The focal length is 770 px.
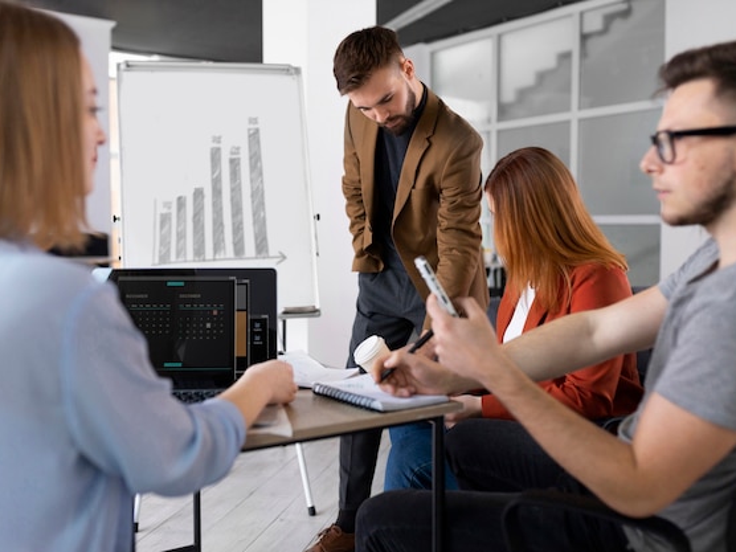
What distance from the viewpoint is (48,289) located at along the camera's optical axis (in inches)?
31.9

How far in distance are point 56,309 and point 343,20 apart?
3.64 meters

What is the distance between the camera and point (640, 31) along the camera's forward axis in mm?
6739

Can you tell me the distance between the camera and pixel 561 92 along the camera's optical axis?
7.55m

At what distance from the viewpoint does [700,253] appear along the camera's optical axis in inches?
52.2

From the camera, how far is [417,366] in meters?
1.53

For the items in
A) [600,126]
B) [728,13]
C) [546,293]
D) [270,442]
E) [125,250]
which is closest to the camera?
[270,442]

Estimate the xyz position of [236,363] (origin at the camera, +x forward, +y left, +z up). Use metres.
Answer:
(1.78, 0.31, -0.20)

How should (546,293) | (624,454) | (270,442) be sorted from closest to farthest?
1. (624,454)
2. (270,442)
3. (546,293)

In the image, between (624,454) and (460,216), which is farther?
(460,216)

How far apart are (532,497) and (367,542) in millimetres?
442

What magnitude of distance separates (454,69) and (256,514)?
22.8ft

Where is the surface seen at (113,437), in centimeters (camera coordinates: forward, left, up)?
(84, 28, -18)

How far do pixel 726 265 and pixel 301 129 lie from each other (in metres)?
2.43

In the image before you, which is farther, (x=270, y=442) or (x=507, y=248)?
(x=507, y=248)

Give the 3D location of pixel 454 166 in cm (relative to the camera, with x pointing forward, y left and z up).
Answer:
(254, -29, 36)

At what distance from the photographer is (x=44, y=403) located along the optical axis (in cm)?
83

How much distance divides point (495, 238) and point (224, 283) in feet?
2.32

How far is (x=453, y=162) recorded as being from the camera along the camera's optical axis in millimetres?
2535

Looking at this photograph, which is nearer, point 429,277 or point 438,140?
point 429,277

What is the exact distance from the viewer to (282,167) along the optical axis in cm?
326

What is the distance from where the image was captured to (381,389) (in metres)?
1.53

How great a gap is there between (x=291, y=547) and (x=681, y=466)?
1874 mm
